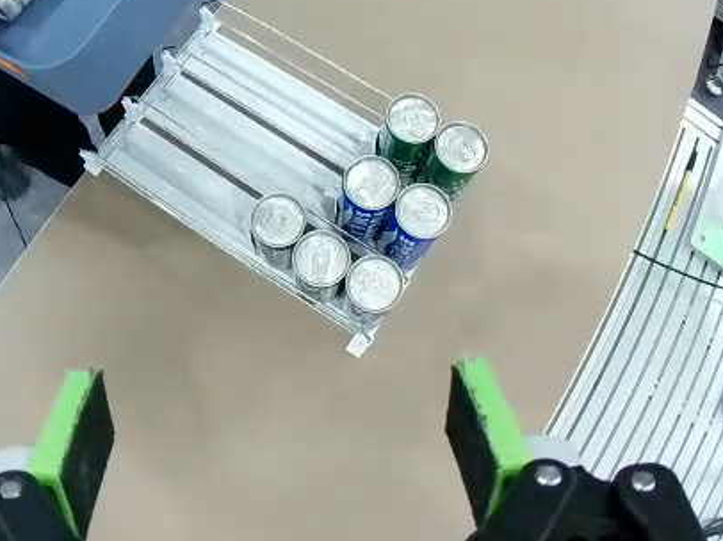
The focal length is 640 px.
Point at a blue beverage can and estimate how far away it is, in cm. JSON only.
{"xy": [417, 221], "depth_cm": 55.5}
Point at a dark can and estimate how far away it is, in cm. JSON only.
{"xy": [371, 182], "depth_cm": 57.0}
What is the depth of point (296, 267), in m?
0.564
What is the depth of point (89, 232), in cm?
70.7
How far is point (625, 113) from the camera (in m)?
0.744
